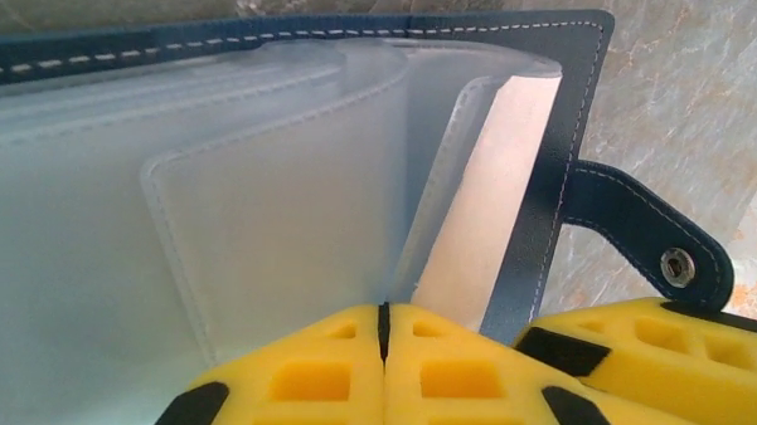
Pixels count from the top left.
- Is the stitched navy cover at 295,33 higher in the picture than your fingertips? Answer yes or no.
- Yes.
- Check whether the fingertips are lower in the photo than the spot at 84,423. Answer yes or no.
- No.
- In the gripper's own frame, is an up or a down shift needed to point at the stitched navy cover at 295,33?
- Up.
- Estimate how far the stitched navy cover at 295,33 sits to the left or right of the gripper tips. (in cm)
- Left by 1.5 cm.
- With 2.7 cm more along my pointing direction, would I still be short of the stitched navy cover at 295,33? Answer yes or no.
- No.
